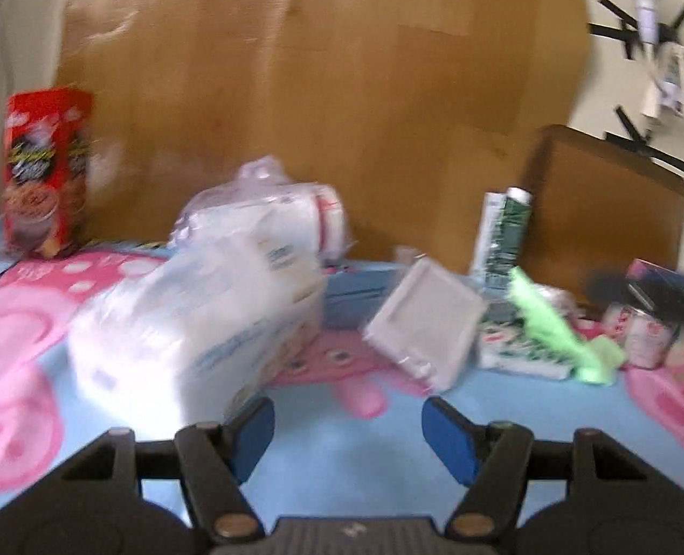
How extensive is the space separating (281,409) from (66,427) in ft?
0.385

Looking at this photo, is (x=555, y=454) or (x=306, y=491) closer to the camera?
(x=555, y=454)

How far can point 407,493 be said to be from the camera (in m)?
0.160

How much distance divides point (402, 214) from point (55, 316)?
0.419 metres

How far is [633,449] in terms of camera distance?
0.194m

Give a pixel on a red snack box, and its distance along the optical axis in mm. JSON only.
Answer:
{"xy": [45, 168], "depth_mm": 319}

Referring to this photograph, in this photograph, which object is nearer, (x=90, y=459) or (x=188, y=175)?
(x=90, y=459)

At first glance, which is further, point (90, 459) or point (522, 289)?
point (522, 289)

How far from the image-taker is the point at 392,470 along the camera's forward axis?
0.569 feet

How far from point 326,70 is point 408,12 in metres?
0.131

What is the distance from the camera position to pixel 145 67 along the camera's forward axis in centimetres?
43.7

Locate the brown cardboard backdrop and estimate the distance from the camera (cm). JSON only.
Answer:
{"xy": [322, 76], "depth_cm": 45.6}

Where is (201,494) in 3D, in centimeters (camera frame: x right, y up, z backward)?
(-2.7, -4.0, -6.5)

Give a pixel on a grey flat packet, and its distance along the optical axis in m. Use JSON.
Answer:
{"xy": [426, 318], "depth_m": 0.267}

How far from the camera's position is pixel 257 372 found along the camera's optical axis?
0.622ft

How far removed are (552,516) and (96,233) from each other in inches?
23.34

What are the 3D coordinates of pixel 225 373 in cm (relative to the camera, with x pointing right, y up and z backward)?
(-5.0, -4.0, -16.4)

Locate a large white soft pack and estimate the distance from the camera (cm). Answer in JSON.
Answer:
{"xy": [194, 330], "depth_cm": 15.8}

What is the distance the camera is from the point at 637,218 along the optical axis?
1.633 ft

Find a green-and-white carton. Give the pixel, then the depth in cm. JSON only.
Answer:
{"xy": [503, 232], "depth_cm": 46.3}

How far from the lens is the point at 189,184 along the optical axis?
1.635ft

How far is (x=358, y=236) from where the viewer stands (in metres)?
0.529

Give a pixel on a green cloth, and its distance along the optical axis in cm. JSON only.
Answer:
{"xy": [554, 330], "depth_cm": 27.0}
